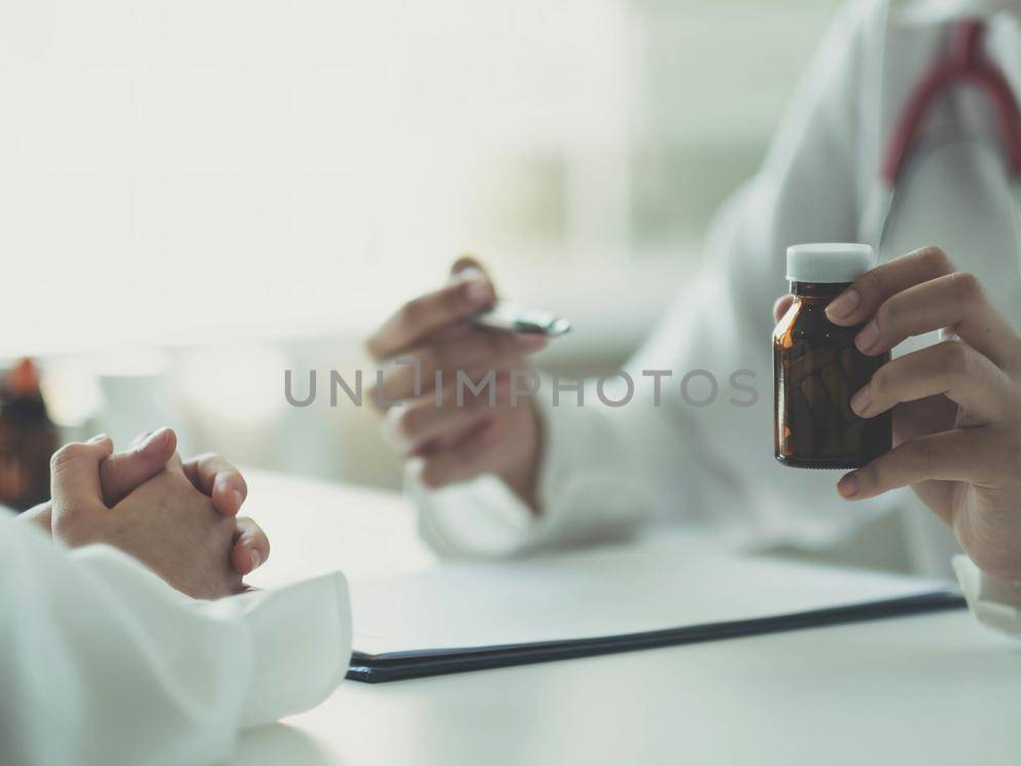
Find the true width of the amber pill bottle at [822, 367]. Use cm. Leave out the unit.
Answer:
4.1
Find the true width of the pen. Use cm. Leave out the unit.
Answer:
1.1
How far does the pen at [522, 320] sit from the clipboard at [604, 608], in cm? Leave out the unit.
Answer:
14.4
